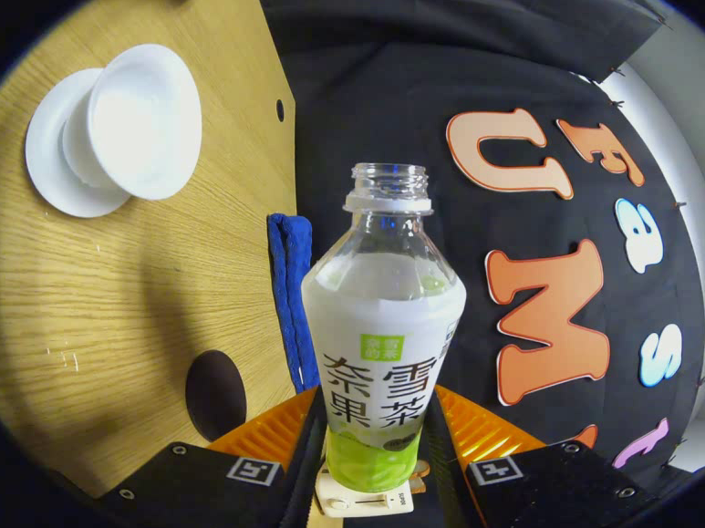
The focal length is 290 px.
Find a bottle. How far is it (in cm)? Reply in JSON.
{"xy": [384, 295], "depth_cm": 8.3}
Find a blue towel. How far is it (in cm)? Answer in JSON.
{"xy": [291, 232], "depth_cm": 39.8}
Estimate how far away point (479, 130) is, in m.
0.638
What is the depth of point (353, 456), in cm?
11.3
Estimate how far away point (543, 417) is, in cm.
46.7
